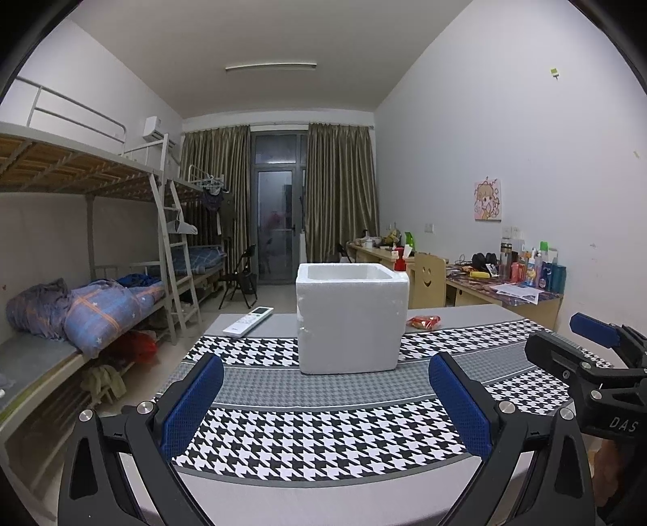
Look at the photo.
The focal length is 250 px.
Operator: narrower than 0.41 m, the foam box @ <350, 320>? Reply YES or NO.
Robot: YES.
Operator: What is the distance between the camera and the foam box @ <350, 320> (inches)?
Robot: 14.9 in from the camera.
